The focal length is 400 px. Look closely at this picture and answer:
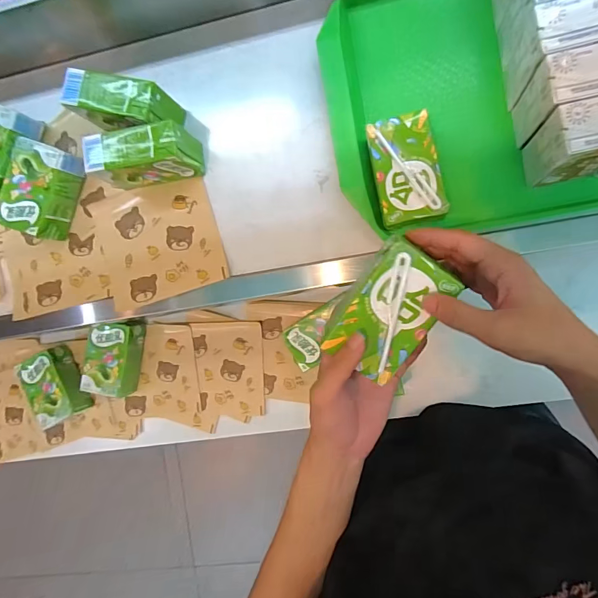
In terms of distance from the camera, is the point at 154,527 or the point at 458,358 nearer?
the point at 458,358

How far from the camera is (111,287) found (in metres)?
0.532

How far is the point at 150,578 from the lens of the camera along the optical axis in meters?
1.577

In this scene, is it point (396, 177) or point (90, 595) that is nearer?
point (396, 177)

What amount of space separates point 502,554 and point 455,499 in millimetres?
70

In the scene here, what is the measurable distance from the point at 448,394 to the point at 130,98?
0.521 m

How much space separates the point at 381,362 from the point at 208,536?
153.1 centimetres

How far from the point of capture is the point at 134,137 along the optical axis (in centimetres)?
45.1

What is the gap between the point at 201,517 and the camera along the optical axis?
155.6cm

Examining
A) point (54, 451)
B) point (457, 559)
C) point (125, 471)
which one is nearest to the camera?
point (457, 559)

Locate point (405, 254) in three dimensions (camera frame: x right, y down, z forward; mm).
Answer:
(80, -33, 291)

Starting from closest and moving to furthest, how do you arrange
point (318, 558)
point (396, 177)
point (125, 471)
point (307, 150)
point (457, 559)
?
point (457, 559)
point (318, 558)
point (396, 177)
point (307, 150)
point (125, 471)

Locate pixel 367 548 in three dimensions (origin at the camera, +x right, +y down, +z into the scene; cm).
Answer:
(5.8, 20.3, 32.8)

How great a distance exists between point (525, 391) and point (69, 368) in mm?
675

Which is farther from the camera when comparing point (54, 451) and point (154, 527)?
point (154, 527)

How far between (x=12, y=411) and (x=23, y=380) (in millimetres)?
93

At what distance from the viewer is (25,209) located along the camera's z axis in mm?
516

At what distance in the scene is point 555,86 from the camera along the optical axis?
0.984 ft

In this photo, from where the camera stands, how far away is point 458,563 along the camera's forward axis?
27.2cm

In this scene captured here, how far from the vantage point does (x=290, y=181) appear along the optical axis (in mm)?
473

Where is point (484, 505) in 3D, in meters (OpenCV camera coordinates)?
(0.149, 0.164, 0.308)

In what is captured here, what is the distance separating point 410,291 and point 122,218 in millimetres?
388

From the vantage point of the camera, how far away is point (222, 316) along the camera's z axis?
2.022ft
